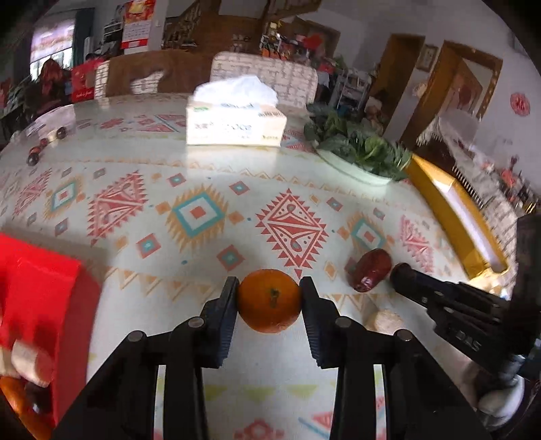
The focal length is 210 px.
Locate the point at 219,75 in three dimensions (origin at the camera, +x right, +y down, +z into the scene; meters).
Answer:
(-0.181, -0.552, 0.589)

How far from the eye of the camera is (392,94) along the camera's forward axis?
93.82 inches

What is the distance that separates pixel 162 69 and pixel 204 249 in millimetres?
761

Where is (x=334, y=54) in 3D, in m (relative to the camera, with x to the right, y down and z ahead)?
(1.404, -3.761, 3.170)

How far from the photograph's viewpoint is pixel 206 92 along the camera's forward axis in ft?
0.788

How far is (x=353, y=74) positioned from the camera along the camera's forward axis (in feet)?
9.028

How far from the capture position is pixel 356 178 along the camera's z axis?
0.982 ft

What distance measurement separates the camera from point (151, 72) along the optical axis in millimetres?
508

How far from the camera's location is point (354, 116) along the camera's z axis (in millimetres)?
3125

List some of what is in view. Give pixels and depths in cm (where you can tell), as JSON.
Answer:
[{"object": "patterned table", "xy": [237, 210], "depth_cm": 20.1}, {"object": "round orange tangerine", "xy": [269, 300], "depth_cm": 9.8}, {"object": "red box", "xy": [44, 288]}]

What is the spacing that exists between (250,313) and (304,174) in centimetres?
21.6

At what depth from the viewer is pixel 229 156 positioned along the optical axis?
261 mm

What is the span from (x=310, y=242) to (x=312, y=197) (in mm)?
69

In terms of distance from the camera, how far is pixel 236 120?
9.75 inches

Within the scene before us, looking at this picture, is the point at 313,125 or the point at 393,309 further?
the point at 313,125

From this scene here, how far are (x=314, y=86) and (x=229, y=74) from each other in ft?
1.100

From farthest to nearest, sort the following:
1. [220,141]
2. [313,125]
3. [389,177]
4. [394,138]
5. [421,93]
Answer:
[394,138], [421,93], [313,125], [389,177], [220,141]

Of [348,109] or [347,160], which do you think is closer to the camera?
[347,160]
